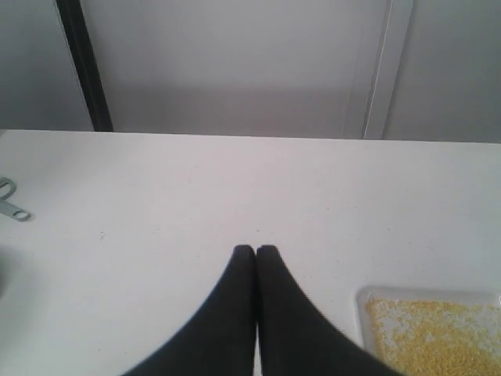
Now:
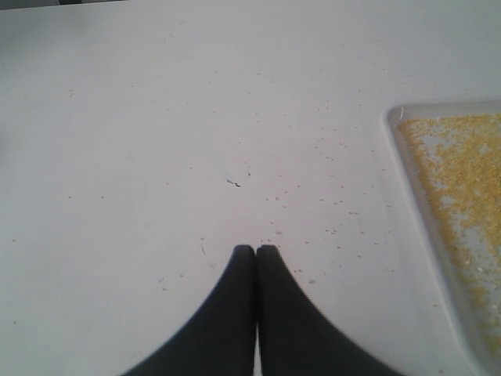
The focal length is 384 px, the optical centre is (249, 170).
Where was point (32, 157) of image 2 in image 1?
[72, 302]
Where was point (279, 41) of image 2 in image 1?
[278, 195]
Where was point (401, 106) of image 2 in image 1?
[369, 286]
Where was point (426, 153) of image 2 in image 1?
[384, 337]
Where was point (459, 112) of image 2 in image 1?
[414, 296]
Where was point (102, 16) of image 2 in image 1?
[133, 147]
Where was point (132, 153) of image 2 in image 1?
[153, 306]
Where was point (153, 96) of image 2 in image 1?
[172, 245]
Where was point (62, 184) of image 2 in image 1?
[95, 334]
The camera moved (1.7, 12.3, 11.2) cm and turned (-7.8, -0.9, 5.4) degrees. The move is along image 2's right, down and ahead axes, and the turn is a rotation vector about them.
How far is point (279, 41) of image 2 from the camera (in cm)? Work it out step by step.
In image 1: (278, 195)
Lens distortion: small
Without the rotation = (278, 195) rotated by (7.8, 0.9, -5.4) degrees = (284, 140)
Parallax in y = 140 − 41 = 99 px
Pixels from centre = 140 − 170 = -30 px
Depth = (focal length × move down − pixels from centre × move ahead) ÷ parallax = (384 × 12.3 − (-30) × 11.2) ÷ 99 = (4723.2 − (-336)) ÷ 99 = 5059.2 ÷ 99 = 51.1 cm
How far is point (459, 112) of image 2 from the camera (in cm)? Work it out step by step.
In image 1: (414, 296)
Lens distortion: small
Without the rotation = (414, 296) rotated by (7.8, 0.9, -5.4) degrees = (424, 225)
Parallax in y = 225 − 112 = 113 px
Pixels from centre = 225 − 170 = 55 px
Depth = (focal length × move down − pixels from centre × move ahead) ÷ parallax = (384 × 12.3 − 55 × 11.2) ÷ 113 = (4723.2 − 616) ÷ 113 = 4107.2 ÷ 113 = 36.3 cm
